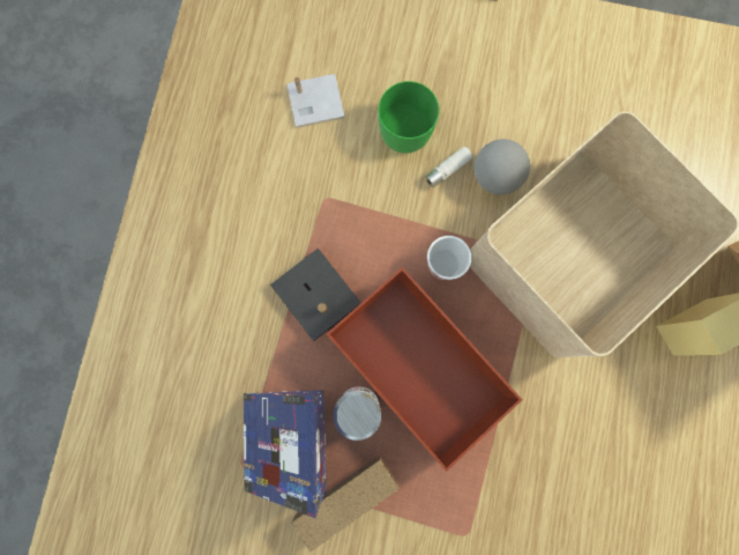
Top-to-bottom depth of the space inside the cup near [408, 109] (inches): 2.3
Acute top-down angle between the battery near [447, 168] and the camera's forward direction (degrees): 51
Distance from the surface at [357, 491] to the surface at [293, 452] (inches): 4.6
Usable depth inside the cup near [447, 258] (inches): 2.0
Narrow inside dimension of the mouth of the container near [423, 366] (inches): 4.7
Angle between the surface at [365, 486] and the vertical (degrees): 90
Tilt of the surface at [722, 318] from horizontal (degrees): 1
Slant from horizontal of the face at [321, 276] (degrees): 0
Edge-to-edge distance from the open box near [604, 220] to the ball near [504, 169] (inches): 0.6
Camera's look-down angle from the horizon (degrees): 81
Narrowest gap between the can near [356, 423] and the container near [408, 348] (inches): 0.2
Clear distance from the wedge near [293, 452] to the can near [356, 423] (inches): 0.8
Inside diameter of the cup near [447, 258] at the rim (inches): 2.0
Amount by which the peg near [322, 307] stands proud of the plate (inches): 0.9
